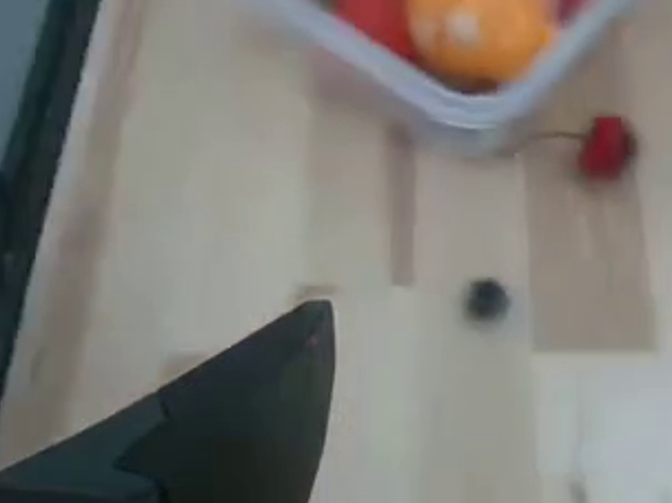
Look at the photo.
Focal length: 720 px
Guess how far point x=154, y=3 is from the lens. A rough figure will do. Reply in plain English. About 33 cm from the camera.
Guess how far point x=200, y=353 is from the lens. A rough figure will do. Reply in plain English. About 27 cm from the camera.
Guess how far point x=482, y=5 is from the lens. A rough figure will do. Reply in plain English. About 25 cm from the camera.
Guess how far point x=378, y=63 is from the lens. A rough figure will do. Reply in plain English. About 22 cm from the camera.
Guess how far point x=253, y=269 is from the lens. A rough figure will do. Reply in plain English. About 28 cm from the camera.
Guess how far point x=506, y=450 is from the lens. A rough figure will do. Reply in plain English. About 24 cm from the camera.
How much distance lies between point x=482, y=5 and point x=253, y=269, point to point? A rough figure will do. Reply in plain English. Roughly 13 cm.
